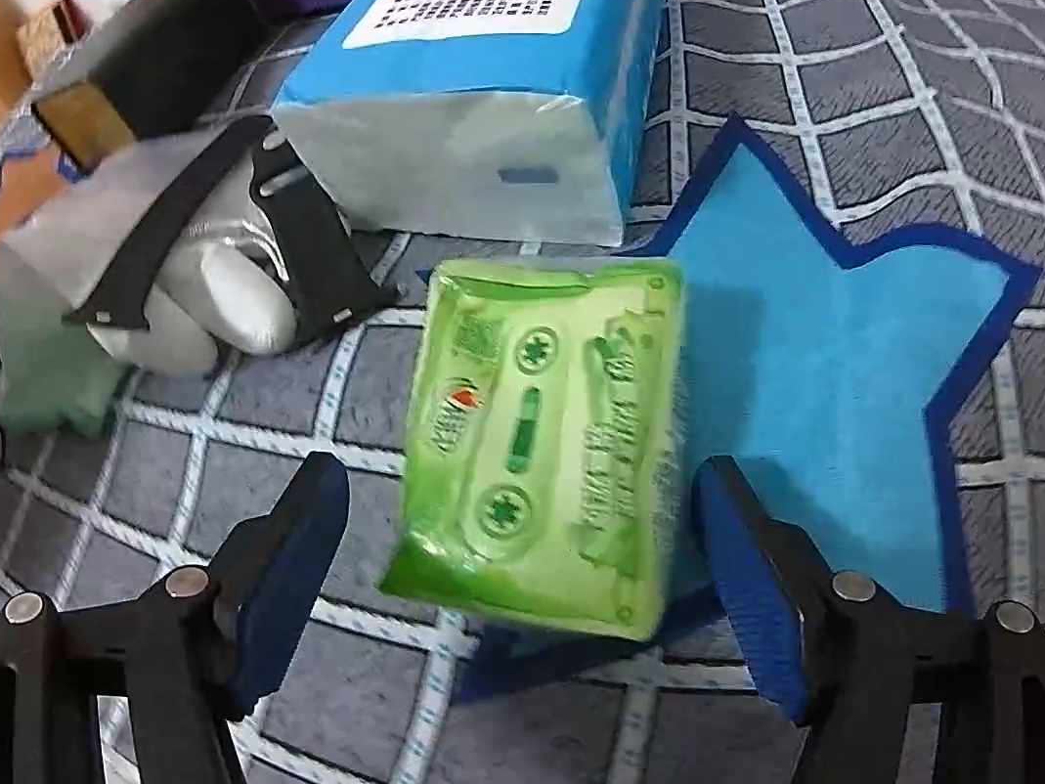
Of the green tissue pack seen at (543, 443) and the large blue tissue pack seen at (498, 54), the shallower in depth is the green tissue pack.
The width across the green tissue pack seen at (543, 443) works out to 52 mm.
